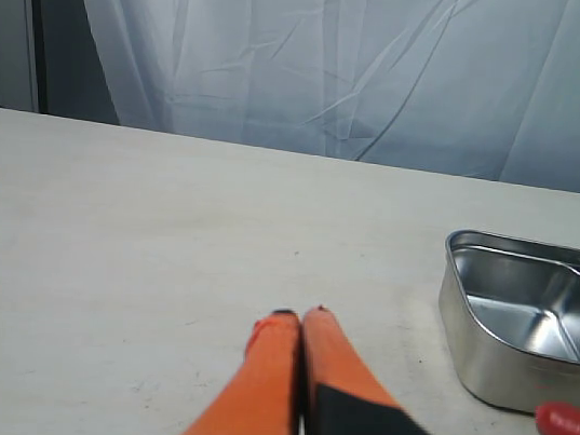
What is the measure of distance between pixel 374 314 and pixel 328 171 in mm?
275

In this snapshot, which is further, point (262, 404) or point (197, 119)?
point (197, 119)

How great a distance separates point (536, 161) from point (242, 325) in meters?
0.598

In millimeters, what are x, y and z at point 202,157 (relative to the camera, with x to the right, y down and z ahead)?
(-107, -74, 648)

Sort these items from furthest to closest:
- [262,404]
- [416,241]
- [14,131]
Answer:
[14,131], [416,241], [262,404]

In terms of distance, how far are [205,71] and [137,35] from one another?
0.103 metres

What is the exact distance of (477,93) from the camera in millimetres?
752

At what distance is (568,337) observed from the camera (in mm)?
453

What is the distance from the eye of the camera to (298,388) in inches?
3.90

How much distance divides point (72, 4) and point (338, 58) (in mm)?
508

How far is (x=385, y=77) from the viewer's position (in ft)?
2.435

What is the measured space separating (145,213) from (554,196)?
21.26 inches

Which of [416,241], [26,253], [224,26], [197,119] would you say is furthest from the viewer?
[197,119]

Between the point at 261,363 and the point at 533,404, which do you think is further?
the point at 533,404

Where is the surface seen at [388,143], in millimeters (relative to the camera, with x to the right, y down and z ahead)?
(148, -112, 796)

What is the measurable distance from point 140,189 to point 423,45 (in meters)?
0.426

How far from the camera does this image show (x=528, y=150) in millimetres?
797

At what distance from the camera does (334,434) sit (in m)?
0.071

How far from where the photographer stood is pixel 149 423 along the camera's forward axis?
32.1 centimetres

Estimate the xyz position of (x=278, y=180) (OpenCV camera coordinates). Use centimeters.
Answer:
(-1.4, -4.3, 62.6)

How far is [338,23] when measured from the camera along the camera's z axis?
70.3 centimetres

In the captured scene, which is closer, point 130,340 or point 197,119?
point 130,340

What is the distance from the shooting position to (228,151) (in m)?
0.673
